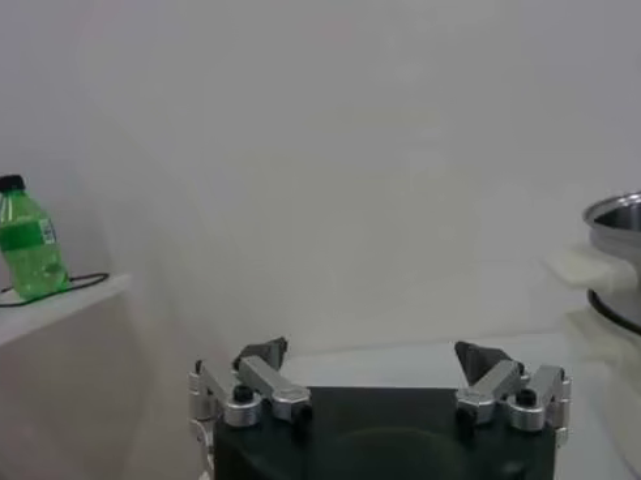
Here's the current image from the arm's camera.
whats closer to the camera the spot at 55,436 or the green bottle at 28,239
That would be the green bottle at 28,239.

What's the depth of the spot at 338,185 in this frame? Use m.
It's about 0.676 metres away.

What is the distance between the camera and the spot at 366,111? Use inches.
Roughly 25.2 inches from the viewpoint.

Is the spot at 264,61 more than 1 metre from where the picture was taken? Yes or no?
no

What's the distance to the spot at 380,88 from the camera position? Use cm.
The spot at 380,88 sits about 62.5 centimetres away.

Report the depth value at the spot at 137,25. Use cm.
71.5 centimetres, roughly.

